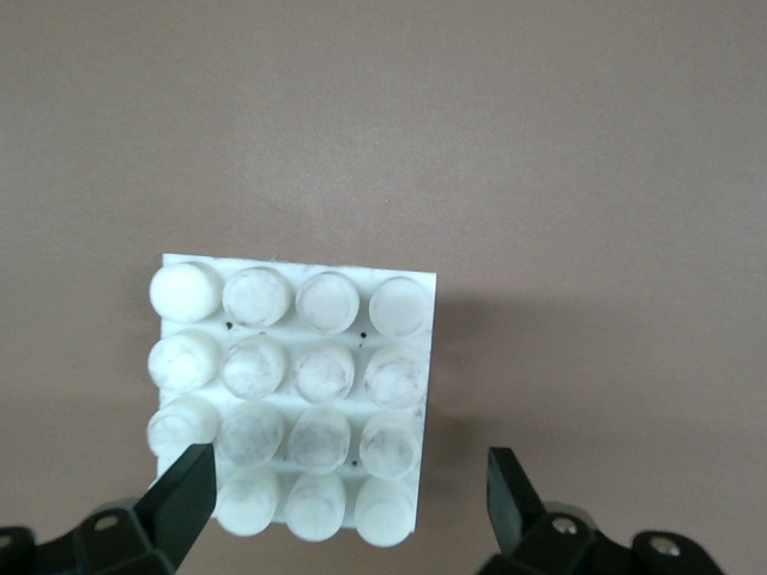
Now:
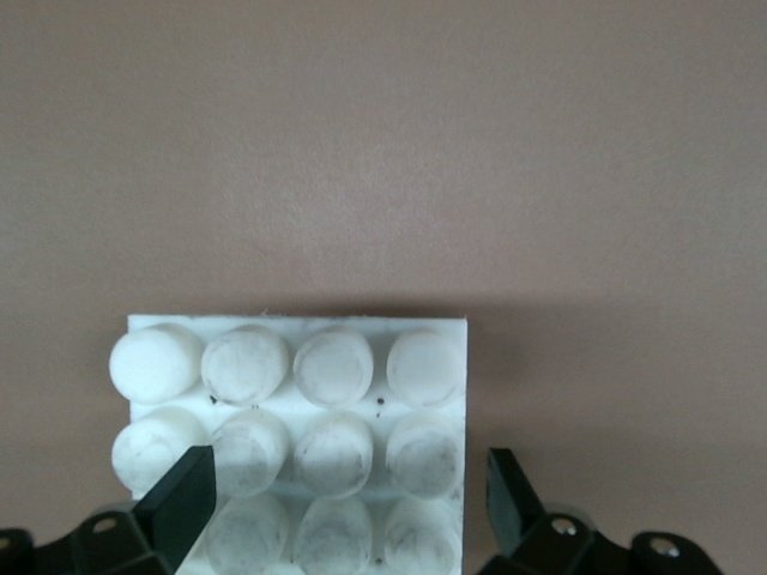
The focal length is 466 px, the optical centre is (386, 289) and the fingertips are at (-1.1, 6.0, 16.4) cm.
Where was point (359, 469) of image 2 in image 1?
[343, 382]
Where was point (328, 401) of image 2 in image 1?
[322, 328]
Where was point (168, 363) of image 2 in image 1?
[196, 291]
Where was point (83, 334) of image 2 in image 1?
[124, 268]
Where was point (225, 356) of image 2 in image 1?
[243, 287]
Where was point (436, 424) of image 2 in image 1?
[406, 352]
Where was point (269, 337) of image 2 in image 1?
[277, 276]
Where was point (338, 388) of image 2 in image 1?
[330, 318]
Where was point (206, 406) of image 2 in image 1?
[223, 331]
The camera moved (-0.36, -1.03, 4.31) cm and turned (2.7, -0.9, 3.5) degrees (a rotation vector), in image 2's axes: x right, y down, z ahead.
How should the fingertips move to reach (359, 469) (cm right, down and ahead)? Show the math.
Same point in image 1: (343, 382)
Lens distortion: small
Corrected for the turn = (343, 382) rotated by (-2.7, 0.9, -3.5) degrees = (356, 407)
Shift in y = 407 - 469 = -62 px
Pixels from centre = 407 - 289 = 118 px
Depth = (focal length · move down - pixels from centre · move ahead) / shift = (466 · (-1.03) - 118 · 4.31) / (-62) = (-479.98 - 508.58) / (-62) = -988.56 / (-62) = 15.9 cm
Right of the camera = (x - centre x) · depth / focal length = (359 - 386) · 15.9 / 466 = -0.9 cm
Down from the camera = (y - centre y) · depth / focal length = (469 - 289) · 15.9 / 466 = 6.1 cm
From the fingertips = (right, down, depth) - fingertips = (-0.9, 6.1, 15.9) - (-1.1, 6.0, 16.4) = (0.2, 0.1, -0.5) cm
Is that point where the fingertips would close? yes
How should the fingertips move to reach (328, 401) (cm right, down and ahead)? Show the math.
Same point in image 1: (322, 328)
Lens distortion: small
Corrected for the turn = (322, 328) rotated by (-2.7, 0.9, -3.5) degrees = (332, 354)
Shift in y = 354 - 401 = -47 px
Pixels from centre = 354 - 289 = 65 px
Depth = (focal length · move down - pixels from centre · move ahead) / shift = (466 · (-1.03) - 65 · 4.31) / (-47) = (-479.98 - 280.15) / (-47) = -760.13 / (-47) = 16.2 cm
Right of the camera = (x - centre x) · depth / focal length = (328 - 386) · 16.2 / 466 = -2.0 cm
Down from the camera = (y - centre y) · depth / focal length = (401 - 289) · 16.2 / 466 = 3.9 cm
From the fingertips = (right, down, depth) - fingertips = (-2.0, 3.9, 16.2) - (-1.1, 6.0, 16.4) = (-0.9, -2.1, -0.2) cm
Is that point where the fingertips would close? no
